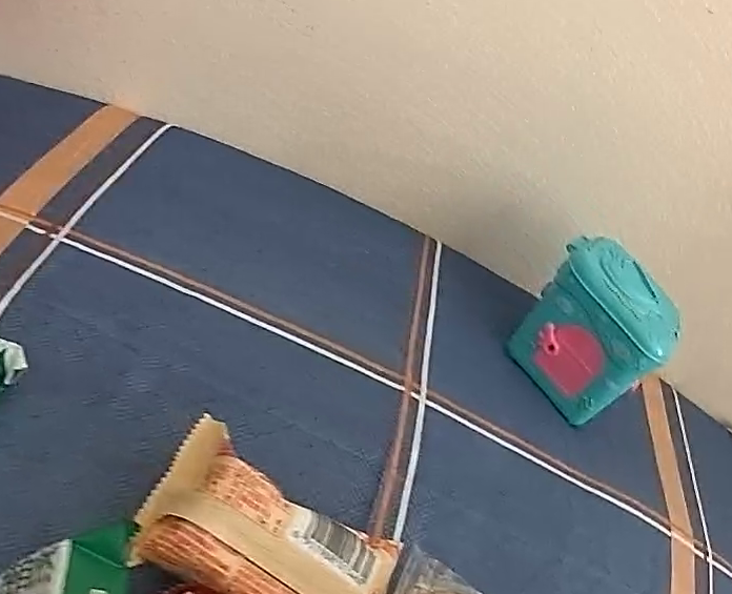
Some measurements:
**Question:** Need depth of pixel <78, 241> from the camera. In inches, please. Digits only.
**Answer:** 12

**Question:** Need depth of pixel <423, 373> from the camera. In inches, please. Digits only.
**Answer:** 13

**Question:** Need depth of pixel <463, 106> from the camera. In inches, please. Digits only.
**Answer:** 16

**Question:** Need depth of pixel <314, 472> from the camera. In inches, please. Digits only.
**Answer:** 10

